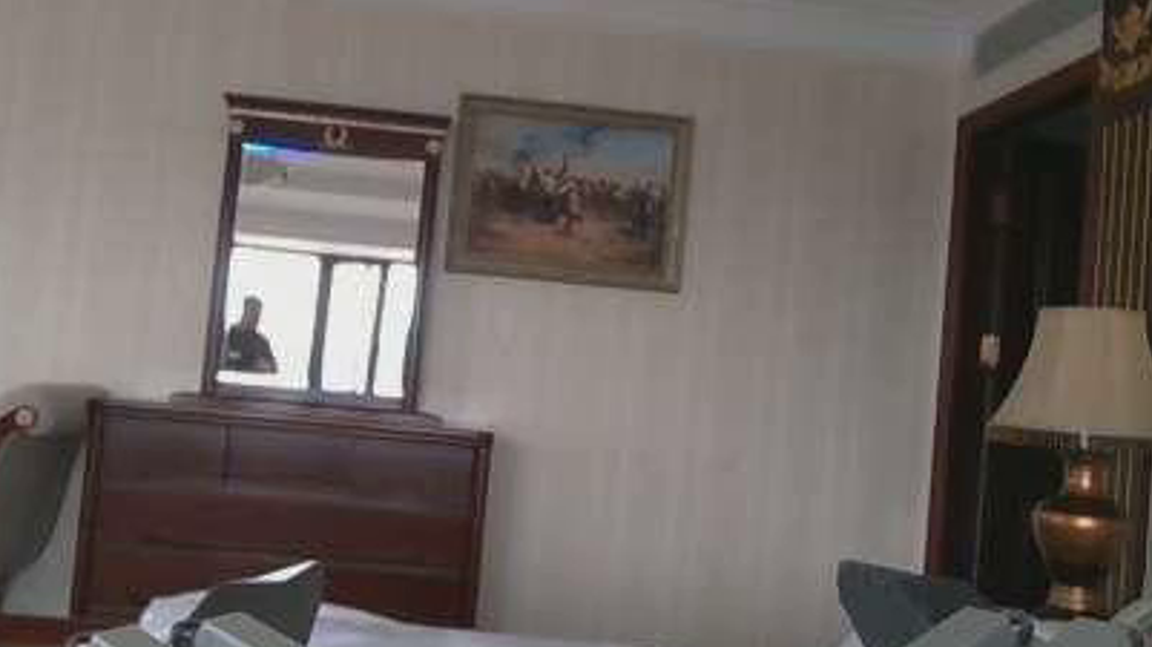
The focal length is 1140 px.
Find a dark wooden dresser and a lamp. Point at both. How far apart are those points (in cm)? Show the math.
Dark wooden dresser: pixel (208, 490), depth ≈ 323.4 cm
Lamp: pixel (1087, 389), depth ≈ 253.5 cm
Offset in the image plane ≈ 219.4 cm
Depth offset = 323.4 − 253.5 = 69.9 cm
Total distance = √(offset in the image plane² + depth offset²) = √(219.4² + 69.9²) = 230.3 cm
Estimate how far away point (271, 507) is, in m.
3.248
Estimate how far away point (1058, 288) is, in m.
3.724
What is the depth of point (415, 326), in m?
3.746
